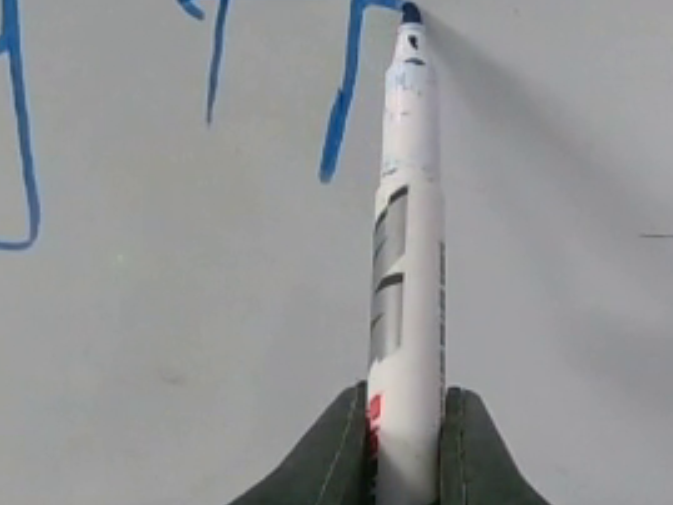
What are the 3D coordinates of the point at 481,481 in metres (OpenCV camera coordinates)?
(0.016, 0.025, 0.107)

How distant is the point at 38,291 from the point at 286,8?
0.089 metres

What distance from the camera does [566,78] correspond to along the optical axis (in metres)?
0.167

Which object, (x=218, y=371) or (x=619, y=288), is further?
(x=218, y=371)

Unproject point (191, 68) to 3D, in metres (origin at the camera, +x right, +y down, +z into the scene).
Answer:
(-0.026, -0.033, 0.181)

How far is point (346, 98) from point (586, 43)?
0.143 ft

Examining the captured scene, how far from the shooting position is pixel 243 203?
197mm

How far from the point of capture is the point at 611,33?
16.0cm

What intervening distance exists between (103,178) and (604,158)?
9.7 centimetres

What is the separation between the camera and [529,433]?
0.710 ft

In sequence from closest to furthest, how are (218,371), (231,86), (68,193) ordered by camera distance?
(231,86) < (68,193) < (218,371)

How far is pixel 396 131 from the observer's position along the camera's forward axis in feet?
0.473

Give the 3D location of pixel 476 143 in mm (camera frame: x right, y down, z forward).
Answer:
(26, -20, 178)

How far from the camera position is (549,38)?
0.163 meters

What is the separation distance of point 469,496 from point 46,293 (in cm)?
14.1

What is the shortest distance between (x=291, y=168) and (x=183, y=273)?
3.7 cm

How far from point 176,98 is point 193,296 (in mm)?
46

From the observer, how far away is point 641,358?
0.200 m

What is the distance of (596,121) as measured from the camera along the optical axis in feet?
0.559

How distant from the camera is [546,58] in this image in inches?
6.50

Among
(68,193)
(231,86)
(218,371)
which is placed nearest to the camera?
(231,86)

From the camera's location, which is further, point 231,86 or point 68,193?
point 68,193
